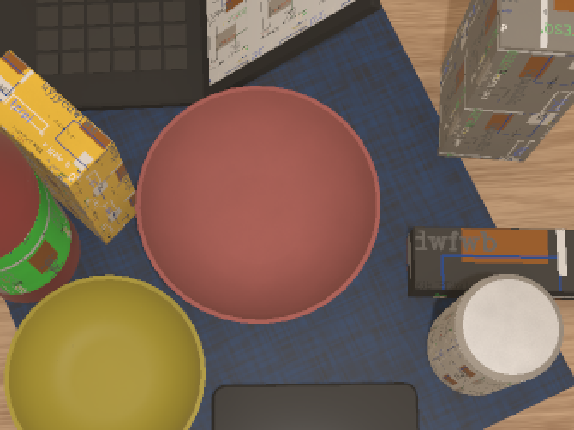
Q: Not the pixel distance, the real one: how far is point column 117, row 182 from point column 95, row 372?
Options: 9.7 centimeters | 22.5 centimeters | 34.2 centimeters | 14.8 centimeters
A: 14.8 centimeters
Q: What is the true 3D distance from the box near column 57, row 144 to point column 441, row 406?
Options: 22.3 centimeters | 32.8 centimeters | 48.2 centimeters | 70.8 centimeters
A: 32.8 centimeters
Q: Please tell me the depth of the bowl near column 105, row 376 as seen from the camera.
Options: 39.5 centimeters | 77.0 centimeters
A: 77.0 centimeters
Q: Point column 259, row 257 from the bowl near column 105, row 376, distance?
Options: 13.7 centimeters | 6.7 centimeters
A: 13.7 centimeters
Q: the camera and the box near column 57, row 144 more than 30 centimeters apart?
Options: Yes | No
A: Yes
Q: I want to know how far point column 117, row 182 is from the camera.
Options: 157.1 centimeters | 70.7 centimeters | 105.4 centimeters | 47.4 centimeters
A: 70.7 centimeters
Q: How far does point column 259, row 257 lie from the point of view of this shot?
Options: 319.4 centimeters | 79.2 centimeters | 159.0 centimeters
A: 79.2 centimeters
